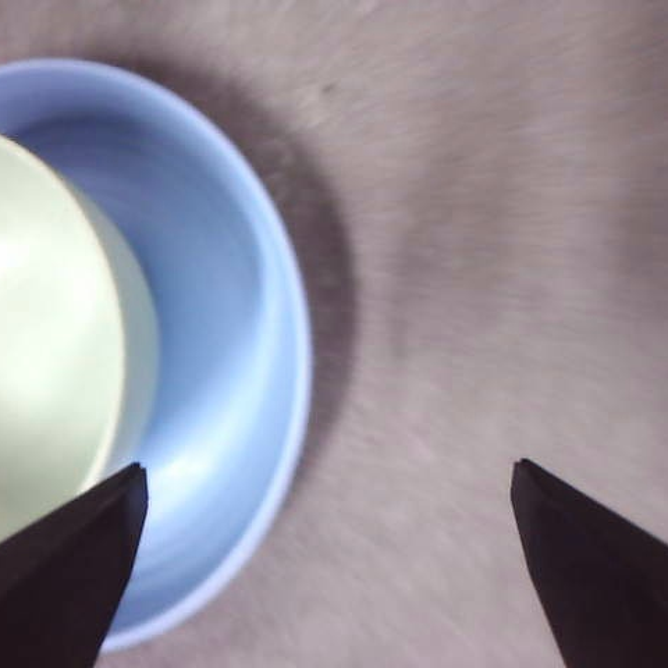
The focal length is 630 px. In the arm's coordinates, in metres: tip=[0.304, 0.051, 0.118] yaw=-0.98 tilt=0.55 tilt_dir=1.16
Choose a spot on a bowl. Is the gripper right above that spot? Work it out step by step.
Bowl: pixel (17, 330)
Where the gripper would land: (414, 443)
Offset right in the image ≈ -0.151 m
Offset up in the image ≈ 0.039 m
Image right, in the arm's axes = (cos(yaw), sin(yaw)) = (cos(-0.98), sin(-0.98)) = (0.557, -0.830)
Image up, in the arm's axes = (-sin(yaw), cos(yaw)) = (0.830, 0.557)
Move = offset right * image right + offset up * image up = -0.151 * (0.557, -0.830) + 0.039 * (0.830, 0.557) = (-0.052, 0.147) m
New position = tip + move = (0.304, 0.051) + (-0.052, 0.147) = (0.252, 0.198) m
Distance to move = sqrt((-0.052)^2 + 0.147^2) = 0.156 m
Lined up (within 0.02 m)? 0.156 >= 0.02, so no
